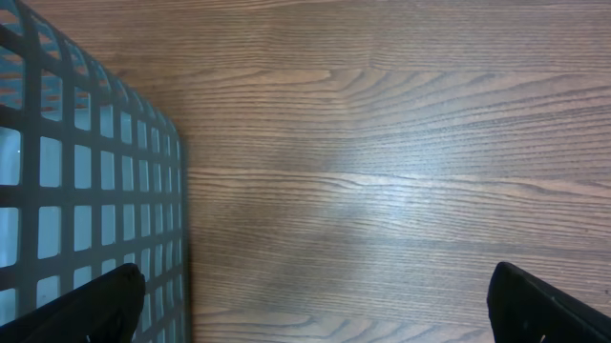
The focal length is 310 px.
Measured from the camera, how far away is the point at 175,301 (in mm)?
300

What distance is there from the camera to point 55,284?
0.160m

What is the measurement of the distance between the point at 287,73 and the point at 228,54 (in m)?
0.080

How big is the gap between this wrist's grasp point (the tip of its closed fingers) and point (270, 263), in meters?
0.274

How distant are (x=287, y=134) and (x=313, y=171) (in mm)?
53

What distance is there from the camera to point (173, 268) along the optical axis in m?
0.299

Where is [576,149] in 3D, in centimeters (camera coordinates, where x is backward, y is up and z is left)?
(-33.6, 2.6, -29.5)

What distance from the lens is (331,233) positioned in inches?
13.89

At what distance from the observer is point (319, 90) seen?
36.9 centimetres

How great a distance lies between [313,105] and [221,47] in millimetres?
140

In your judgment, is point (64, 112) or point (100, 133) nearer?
point (64, 112)

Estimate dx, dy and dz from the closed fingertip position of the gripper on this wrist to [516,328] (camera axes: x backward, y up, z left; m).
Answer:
(0.020, -0.005, -0.052)

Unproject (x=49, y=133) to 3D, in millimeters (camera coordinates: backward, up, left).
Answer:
(-163, 21, 137)

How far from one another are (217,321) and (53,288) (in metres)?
0.230

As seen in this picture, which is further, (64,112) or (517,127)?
(517,127)

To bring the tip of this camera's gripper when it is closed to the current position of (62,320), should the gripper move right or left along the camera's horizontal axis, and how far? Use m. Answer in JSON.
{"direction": "left", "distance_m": 0.051}

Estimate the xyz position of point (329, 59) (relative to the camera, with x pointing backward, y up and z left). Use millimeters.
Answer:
(-371, 136, -27)

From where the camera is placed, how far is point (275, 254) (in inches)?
14.06

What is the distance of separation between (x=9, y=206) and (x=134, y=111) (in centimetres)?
12.8

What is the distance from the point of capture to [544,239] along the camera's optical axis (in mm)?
330

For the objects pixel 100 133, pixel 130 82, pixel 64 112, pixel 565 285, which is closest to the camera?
pixel 64 112

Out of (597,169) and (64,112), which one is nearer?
(64,112)

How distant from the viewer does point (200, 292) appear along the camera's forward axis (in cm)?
36.2

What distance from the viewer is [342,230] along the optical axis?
35.2cm

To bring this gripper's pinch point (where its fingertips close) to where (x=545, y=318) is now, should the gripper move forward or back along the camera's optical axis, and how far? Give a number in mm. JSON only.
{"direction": "back", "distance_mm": 35}

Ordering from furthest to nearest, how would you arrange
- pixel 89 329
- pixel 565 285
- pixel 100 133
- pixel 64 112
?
pixel 565 285, pixel 100 133, pixel 64 112, pixel 89 329

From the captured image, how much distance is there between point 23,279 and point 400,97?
0.351m
